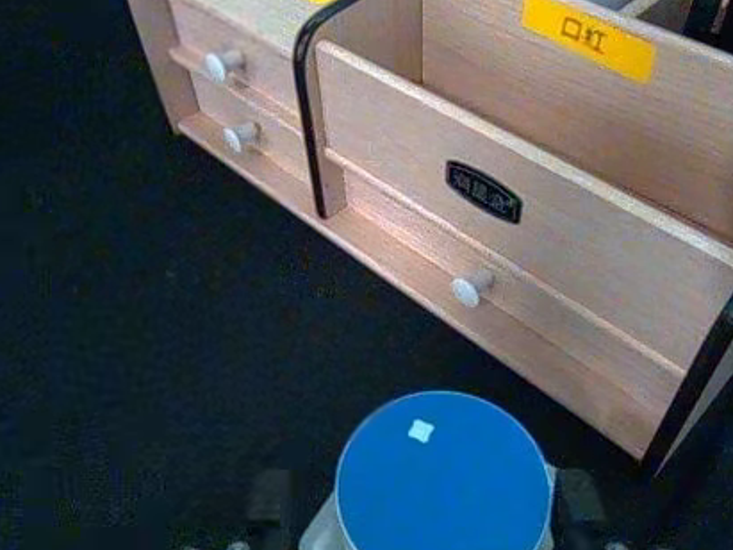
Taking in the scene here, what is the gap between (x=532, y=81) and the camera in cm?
25.7

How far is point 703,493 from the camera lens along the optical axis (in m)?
0.225

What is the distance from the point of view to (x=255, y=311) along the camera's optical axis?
28.6cm

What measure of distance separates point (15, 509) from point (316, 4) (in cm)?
21.5

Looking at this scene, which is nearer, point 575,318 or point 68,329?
point 575,318

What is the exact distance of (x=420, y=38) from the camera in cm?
28.5

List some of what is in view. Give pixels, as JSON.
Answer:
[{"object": "blue lid", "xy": [443, 493]}]

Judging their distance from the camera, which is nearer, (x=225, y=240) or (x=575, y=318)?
(x=575, y=318)

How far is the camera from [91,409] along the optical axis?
26.3 cm

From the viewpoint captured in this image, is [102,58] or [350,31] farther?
[102,58]

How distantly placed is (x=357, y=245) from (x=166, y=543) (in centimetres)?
13.5

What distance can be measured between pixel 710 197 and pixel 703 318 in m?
0.064

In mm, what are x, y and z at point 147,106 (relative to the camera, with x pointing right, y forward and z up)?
(-119, 384, 92)

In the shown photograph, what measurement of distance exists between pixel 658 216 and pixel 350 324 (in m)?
0.133

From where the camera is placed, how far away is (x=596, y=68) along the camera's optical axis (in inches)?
9.14

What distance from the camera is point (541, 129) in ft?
0.881

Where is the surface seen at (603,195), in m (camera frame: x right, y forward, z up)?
(0.064, 0.186, 0.021)

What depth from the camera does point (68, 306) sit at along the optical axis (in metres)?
0.296
